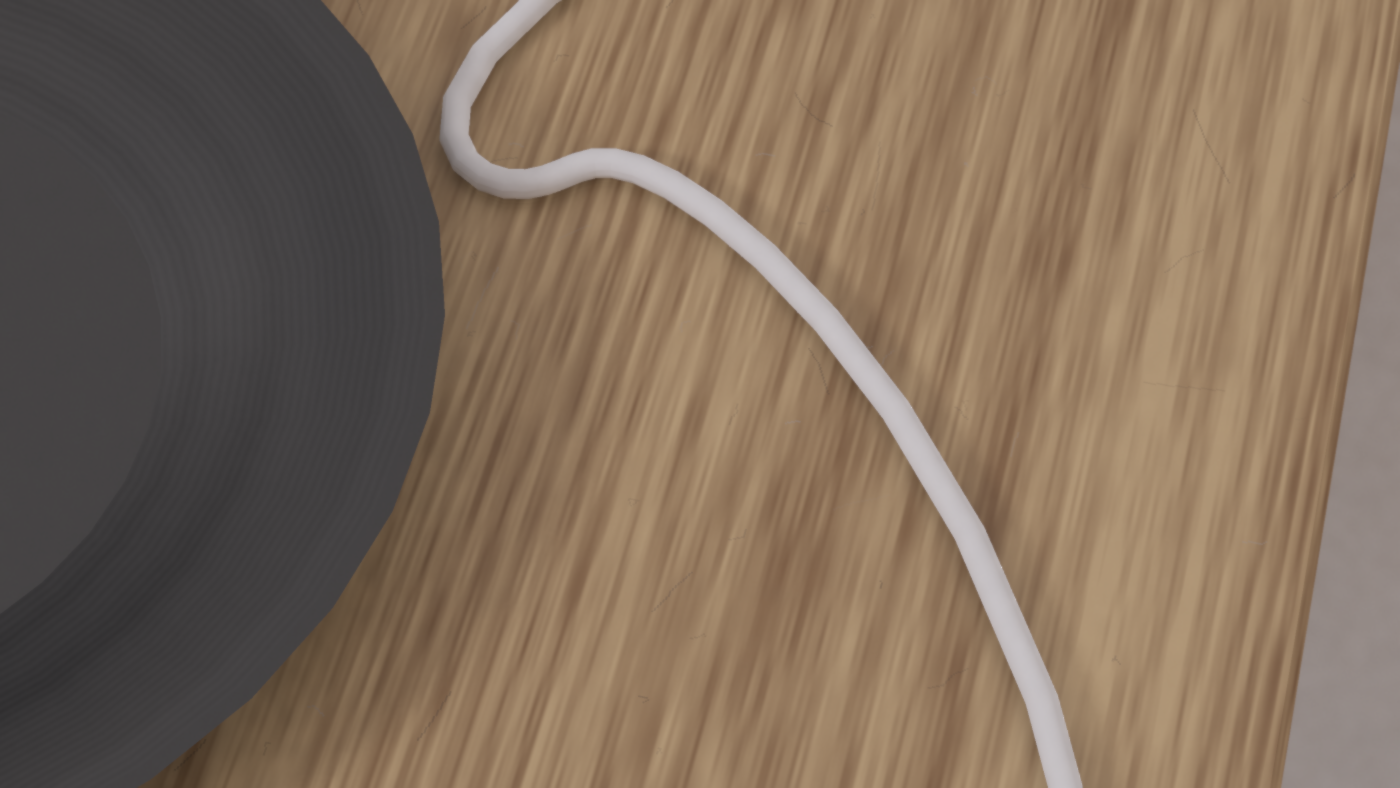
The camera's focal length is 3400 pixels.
Q: depth from camera for the spot at 223,539
Measure in m.
A: The camera is 0.597 m from the spot at 223,539.
Q: please estimate depth for the spot at 383,323
Measure in m.
A: Its depth is about 0.618 m.
Q: I'd like the distance from the camera to the spot at 154,273. Measure in m.
A: 0.642 m, roughly.
